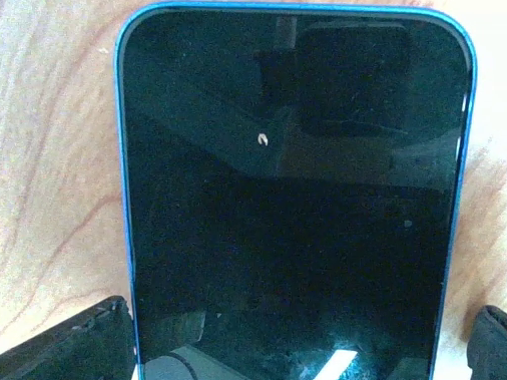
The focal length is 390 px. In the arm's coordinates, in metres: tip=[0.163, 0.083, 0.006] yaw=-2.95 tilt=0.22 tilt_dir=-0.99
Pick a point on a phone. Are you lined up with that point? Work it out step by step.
Phone: pixel (300, 371)
Spot straight below the gripper: (305, 318)
Error right in the picture: about -0.001 m
Error up in the picture: about -0.012 m
Picture right, in the arm's axes = (cos(yaw), sin(yaw)) = (cos(-2.95), sin(-2.95)) = (-0.982, -0.190)
Picture up, in the arm's axes = (-sin(yaw), cos(yaw)) = (0.190, -0.982)
Move = error right * picture right + error up * picture up = -0.001 * (-0.982, -0.190) + (-0.012) * (0.190, -0.982) = (-0.001, 0.012) m
Goal = tip + move = (0.163, 0.083) + (-0.001, 0.012) = (0.162, 0.095) m
Length of the move = sqrt((-0.001)^2 + 0.012^2) = 0.012 m
Lined up (within 0.02 m)? 0.012 < 0.02, so yes
